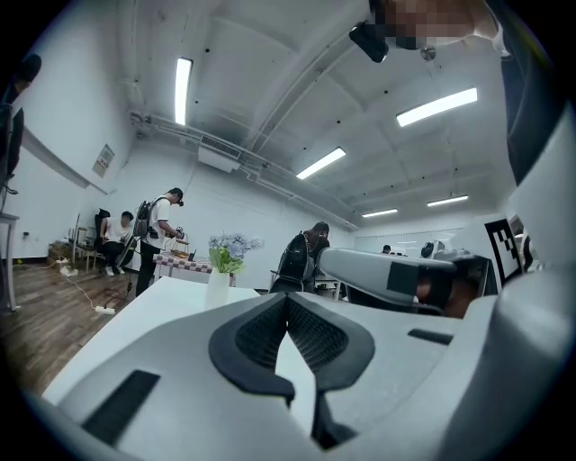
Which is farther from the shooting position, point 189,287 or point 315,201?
point 315,201

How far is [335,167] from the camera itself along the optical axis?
361.2cm

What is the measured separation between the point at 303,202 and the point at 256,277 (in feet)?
8.724

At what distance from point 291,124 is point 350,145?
4.824 ft

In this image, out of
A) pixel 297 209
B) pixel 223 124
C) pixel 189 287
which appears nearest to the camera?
pixel 189 287

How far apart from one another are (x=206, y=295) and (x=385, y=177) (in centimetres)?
496.1

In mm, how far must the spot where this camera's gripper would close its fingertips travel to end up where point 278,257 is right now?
3922

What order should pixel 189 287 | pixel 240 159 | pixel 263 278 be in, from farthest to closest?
pixel 263 278 → pixel 240 159 → pixel 189 287

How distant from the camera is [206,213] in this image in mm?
2977

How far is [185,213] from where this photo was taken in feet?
8.866

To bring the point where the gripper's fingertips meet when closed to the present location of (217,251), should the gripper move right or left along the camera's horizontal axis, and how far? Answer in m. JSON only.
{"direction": "left", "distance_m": 0.215}

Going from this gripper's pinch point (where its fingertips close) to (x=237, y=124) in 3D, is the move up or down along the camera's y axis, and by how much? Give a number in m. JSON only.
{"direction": "up", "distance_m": 2.268}

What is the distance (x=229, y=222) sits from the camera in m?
3.263

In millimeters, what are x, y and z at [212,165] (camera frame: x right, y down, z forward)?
(-1813, -1532, 2907)

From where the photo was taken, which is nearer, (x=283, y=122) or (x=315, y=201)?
(x=283, y=122)

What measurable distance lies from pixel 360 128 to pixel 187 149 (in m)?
4.049

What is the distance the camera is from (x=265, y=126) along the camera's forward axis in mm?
2475

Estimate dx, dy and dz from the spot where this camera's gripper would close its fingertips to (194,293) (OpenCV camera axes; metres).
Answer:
(-0.484, 0.290, 0.471)

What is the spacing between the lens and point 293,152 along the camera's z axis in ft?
10.765

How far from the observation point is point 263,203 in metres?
3.828

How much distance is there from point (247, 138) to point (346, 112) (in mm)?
2158

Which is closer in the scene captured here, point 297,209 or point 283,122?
point 283,122

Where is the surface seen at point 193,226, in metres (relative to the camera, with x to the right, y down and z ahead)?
(-2.167, -0.029, 2.800)

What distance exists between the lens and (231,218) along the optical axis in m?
3.315

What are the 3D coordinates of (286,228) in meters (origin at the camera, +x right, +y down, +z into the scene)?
(-0.012, 0.016, 4.177)

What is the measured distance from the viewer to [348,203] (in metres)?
5.400

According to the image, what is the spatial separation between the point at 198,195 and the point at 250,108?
7.346 ft
